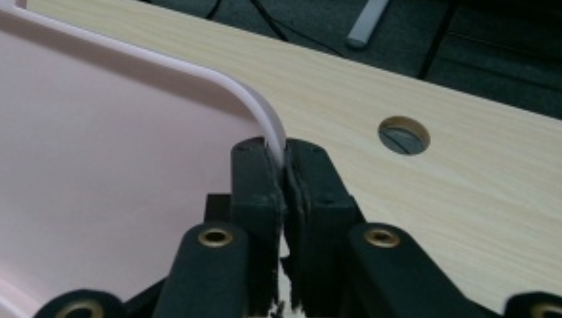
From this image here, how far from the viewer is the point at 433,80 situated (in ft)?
4.561

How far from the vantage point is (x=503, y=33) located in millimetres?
1536

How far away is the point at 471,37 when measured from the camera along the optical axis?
4.975ft

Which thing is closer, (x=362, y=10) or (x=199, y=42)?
(x=199, y=42)

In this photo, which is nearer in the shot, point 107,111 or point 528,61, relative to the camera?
point 107,111

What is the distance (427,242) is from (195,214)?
25.9 centimetres

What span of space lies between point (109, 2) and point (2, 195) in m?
0.434

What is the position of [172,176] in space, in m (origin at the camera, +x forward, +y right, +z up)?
(0.151, -0.041, -0.006)

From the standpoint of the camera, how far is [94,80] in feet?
0.509

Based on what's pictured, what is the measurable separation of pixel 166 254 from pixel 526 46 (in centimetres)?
166.1

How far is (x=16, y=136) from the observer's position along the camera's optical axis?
17.1 centimetres

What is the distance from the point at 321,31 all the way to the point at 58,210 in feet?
4.728

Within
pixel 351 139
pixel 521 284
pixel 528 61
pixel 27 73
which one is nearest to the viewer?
pixel 27 73

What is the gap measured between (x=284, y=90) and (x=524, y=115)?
24.6 cm

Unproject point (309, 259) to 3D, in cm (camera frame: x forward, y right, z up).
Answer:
(7.9, 0.5, -1.9)

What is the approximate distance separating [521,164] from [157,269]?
367 millimetres

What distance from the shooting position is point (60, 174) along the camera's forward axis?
0.168 meters

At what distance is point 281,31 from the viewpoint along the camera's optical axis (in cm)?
149.6

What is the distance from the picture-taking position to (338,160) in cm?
39.9

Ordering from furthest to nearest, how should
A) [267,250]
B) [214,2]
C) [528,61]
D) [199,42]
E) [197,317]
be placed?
[214,2] > [528,61] > [199,42] > [267,250] > [197,317]

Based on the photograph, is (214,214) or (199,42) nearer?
(214,214)

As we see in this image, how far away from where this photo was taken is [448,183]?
391mm

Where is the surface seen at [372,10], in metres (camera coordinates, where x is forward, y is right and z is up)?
(1.533, 0.329, 0.543)
